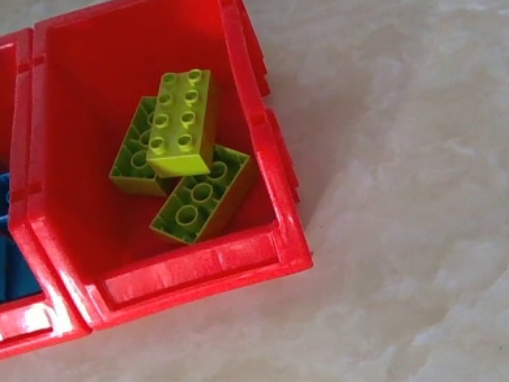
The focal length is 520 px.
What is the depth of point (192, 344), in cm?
28.2
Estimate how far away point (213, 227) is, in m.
0.289
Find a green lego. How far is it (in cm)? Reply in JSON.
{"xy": [183, 129], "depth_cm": 28.9}
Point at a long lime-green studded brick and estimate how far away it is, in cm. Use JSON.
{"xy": [133, 176], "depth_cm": 32.2}
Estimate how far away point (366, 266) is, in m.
0.287
